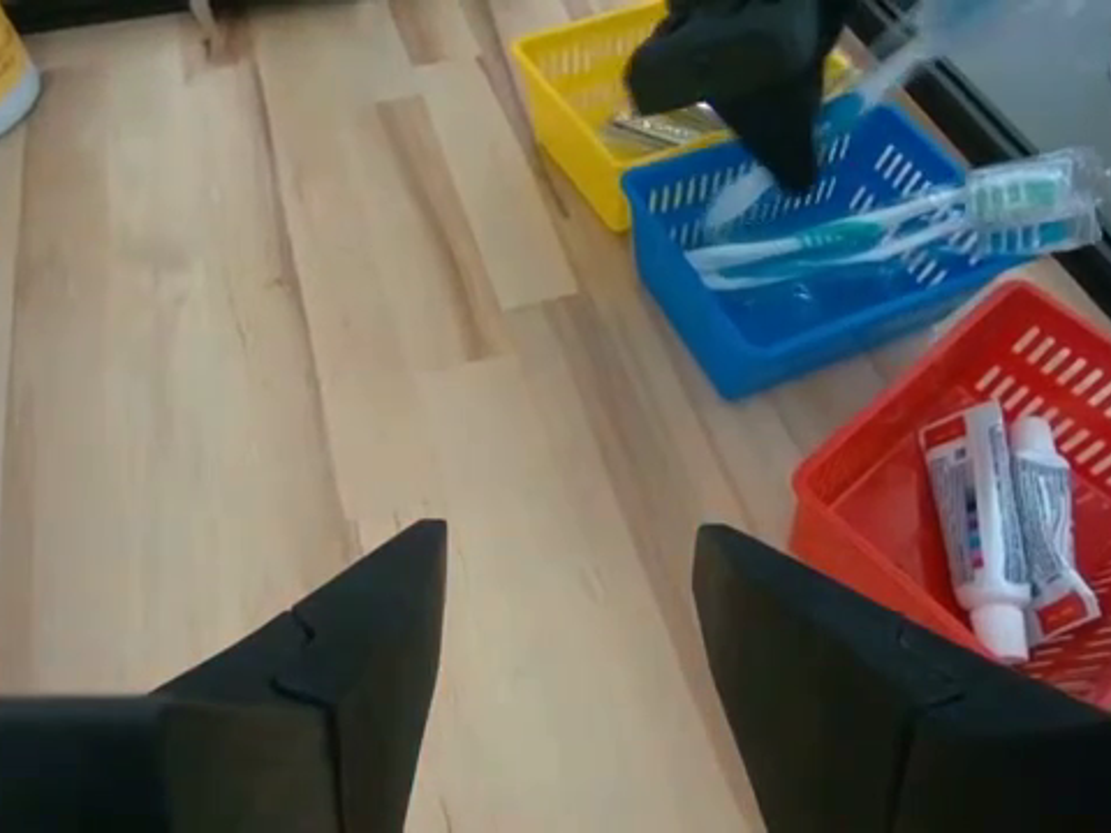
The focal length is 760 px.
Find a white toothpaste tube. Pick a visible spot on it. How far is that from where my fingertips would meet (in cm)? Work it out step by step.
Where the fingertips would meet: pixel (588, 550), depth ≈ 10.9 cm
White toothpaste tube: pixel (966, 443), depth ≈ 31.1 cm
Forward = object depth − fingertip depth = 31.1 − 10.9 = 20.2 cm
Right of the fingertips ≈ 17.7 cm
Down from the fingertips ≈ -1.0 cm
Straight-line distance = √(forward² + right² + down²) = √(20.2² + 17.7² + (-1.0)²) = 26.9 cm
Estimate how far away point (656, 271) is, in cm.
34.7
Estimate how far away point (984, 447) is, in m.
0.303
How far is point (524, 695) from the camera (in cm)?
27.6
